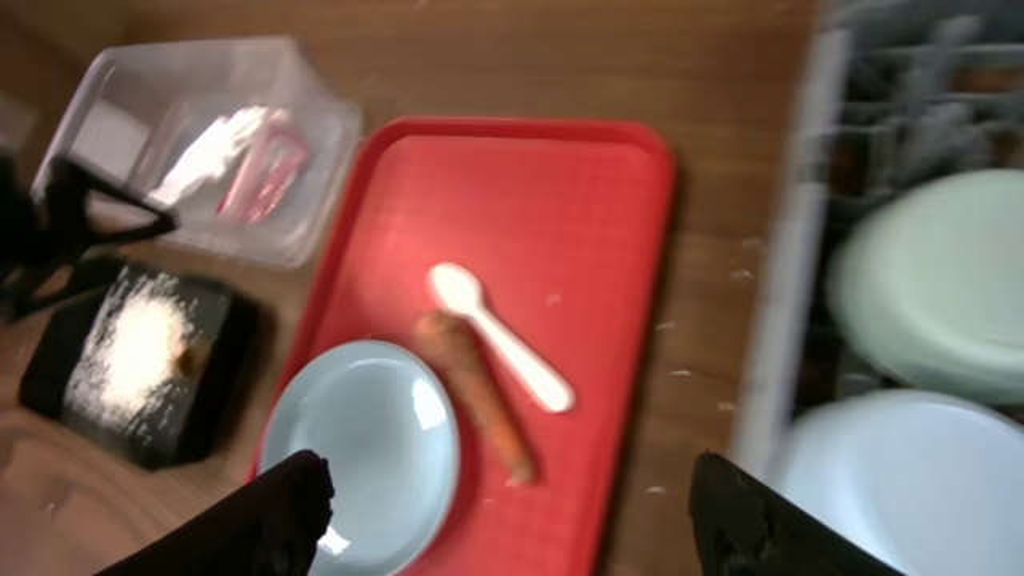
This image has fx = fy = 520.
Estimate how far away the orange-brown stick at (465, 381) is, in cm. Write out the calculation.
Physical size ≈ 13.9 cm
Endpoints: (432, 313), (514, 483)
Size in pixels = √((514 − 432)² + (483 − 313)²) = 189 px
Distance = focal length × physical size / size in pixels = 520 × 13.9 / 189 = 38.2 cm
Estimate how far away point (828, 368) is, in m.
0.324
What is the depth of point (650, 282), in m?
0.372
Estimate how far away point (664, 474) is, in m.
0.343
